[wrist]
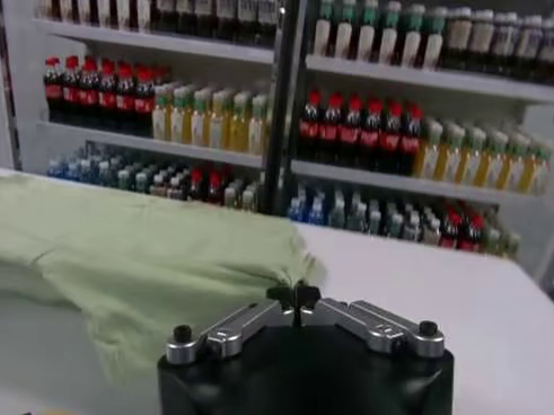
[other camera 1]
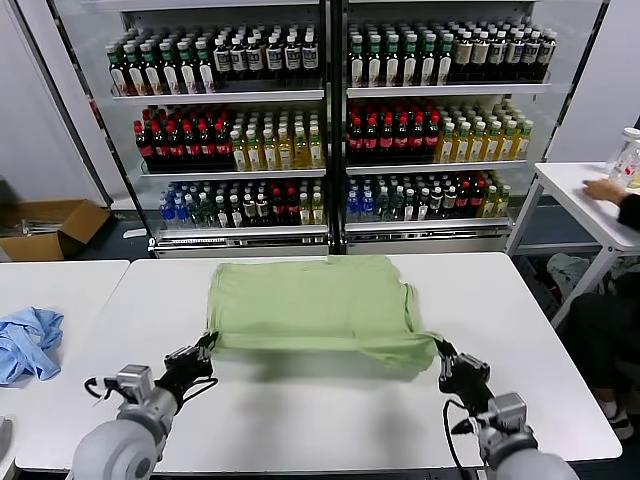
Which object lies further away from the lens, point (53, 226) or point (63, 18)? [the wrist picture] Point (63, 18)
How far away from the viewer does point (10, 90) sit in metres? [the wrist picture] 1.32 m
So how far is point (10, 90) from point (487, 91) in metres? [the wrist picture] 1.61 m
